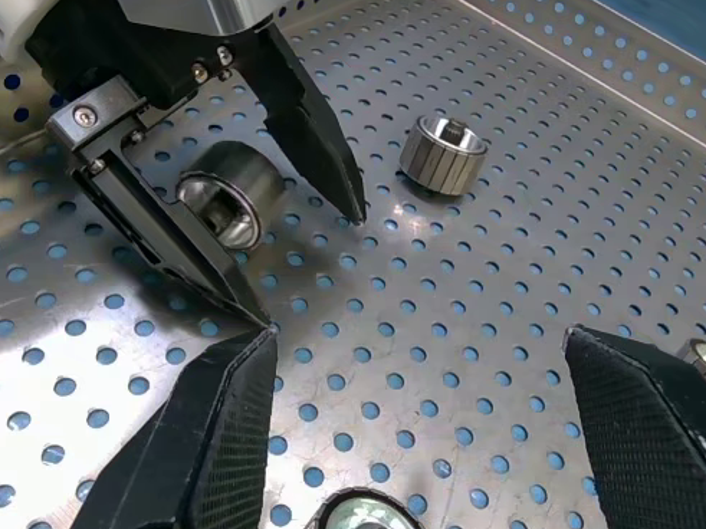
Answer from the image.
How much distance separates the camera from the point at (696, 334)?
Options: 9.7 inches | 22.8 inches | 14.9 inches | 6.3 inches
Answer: 9.7 inches
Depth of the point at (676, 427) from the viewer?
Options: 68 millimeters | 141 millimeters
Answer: 68 millimeters
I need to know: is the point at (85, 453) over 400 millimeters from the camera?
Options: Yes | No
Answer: No
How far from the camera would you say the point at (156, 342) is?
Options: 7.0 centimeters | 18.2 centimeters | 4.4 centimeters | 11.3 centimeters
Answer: 18.2 centimeters
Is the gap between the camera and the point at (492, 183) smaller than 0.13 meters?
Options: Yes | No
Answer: No
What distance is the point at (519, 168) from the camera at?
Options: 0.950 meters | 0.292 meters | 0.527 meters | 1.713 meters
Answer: 0.292 meters
